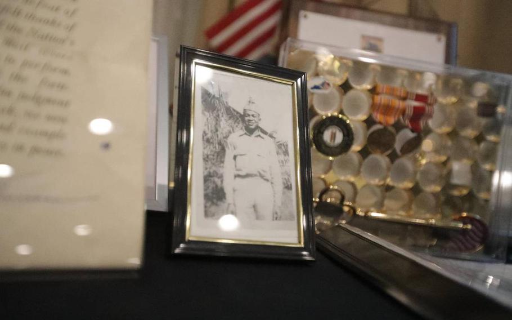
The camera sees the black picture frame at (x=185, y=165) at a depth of 38.8 centimeters.
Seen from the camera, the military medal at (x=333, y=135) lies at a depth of 54.6 centimeters.
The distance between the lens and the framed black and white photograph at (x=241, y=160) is 40.9 centimeters.
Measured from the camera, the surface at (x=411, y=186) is 57.3 centimeters away.
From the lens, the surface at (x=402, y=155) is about 57.0 centimeters away.
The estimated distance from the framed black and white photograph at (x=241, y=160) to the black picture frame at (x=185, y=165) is 5.1 centimeters.
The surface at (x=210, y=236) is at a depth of 37.6 centimeters.
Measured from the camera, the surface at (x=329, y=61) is 55.7 centimeters away.
